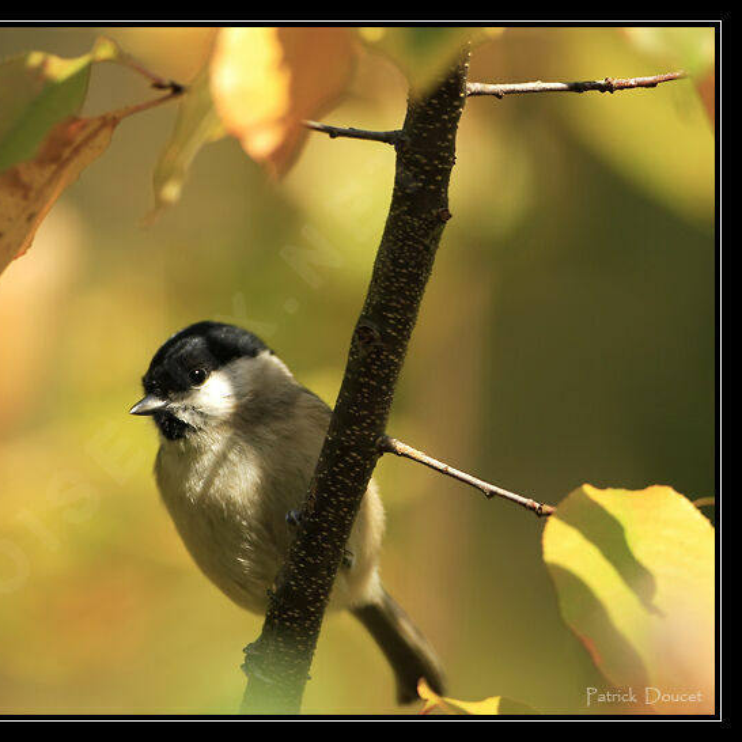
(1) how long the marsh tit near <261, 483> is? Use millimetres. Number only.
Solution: 110
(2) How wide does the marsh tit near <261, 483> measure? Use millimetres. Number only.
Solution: 48
